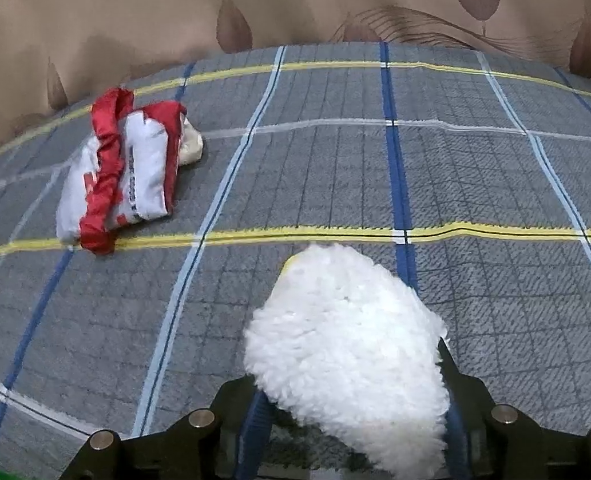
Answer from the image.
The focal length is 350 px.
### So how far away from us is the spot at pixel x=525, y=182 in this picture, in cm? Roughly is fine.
Depth: 18 cm.

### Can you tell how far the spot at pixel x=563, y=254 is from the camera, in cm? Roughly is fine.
14 cm.

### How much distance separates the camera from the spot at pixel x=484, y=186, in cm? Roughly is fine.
Depth: 18 cm.

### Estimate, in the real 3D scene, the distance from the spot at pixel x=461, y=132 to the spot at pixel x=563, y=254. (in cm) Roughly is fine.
Close to 12 cm.

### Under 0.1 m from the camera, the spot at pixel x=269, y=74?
no

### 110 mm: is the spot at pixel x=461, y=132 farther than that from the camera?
yes

